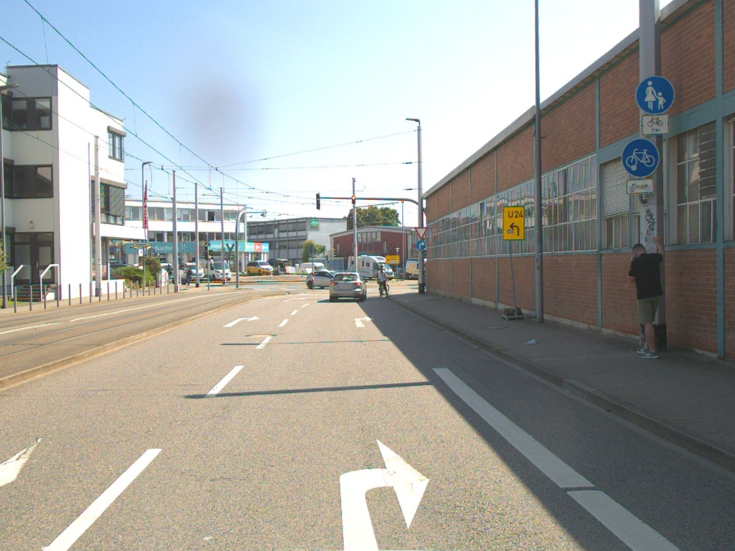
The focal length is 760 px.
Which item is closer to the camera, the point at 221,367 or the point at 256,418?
the point at 256,418

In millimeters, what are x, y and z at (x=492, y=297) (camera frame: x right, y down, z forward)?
(4429, 728, 26968)

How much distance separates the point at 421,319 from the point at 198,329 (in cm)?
752

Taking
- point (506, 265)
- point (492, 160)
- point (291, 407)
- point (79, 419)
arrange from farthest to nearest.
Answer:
point (492, 160)
point (506, 265)
point (291, 407)
point (79, 419)

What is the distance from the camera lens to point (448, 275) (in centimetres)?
3715

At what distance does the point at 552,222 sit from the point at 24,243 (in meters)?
30.6

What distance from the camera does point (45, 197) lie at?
149ft

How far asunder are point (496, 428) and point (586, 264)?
1025 centimetres

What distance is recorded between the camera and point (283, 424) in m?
7.66

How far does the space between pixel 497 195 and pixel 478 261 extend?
172 inches

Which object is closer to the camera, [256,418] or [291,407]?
[256,418]

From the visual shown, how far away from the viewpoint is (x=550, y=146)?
19599 millimetres

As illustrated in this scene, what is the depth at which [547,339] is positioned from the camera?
15247mm

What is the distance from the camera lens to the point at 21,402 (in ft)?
29.7

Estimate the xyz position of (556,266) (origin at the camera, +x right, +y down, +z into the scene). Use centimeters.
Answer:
(476, -22, 1922)

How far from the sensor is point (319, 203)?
183ft

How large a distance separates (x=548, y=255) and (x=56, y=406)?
1414 cm

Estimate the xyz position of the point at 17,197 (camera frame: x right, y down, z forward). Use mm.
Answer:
(-18899, -4009, 40454)

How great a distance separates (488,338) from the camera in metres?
16.2

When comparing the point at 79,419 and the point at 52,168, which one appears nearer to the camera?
the point at 79,419

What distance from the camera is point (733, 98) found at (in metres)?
10.6

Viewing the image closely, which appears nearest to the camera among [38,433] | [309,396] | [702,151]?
[38,433]

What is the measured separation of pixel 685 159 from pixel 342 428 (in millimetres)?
8137
